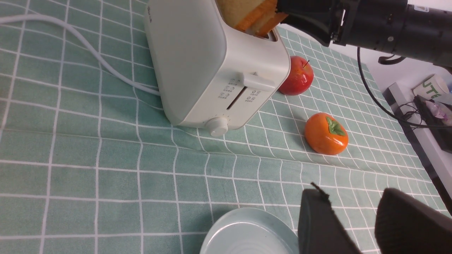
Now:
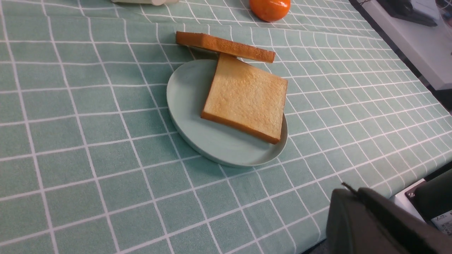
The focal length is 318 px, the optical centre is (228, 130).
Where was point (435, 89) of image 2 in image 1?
out of view
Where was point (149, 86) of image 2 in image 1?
[182, 234]
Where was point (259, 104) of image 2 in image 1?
out of view
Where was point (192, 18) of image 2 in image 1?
[245, 144]
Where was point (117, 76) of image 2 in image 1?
[151, 219]
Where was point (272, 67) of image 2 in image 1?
hidden
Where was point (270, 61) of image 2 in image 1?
hidden
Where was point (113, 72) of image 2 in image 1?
[149, 213]
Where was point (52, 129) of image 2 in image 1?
out of view
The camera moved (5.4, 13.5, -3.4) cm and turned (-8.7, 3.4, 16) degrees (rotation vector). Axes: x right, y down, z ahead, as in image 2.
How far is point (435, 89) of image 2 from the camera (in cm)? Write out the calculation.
Same point in image 1: out of view, so can't triangulate
Depth by eye ~ 98.7 cm
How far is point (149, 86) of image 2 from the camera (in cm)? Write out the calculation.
Same point in image 1: (182, 234)
Lens distortion: small
Corrected for the turn = (182, 234) rotated by (8.7, -3.4, -16) degrees = (188, 195)
Disparity in y = 195 - 86 = 109 px
Pixels from centre = 195 - 130 = 65 px
Depth = (focal length * move down - pixels from centre * move ahead) / disparity = (318 * 13.5 - 65 * (-3.4)) / 109 = (4293 - (-221)) / 109 = 4514 / 109 = 41.4 cm
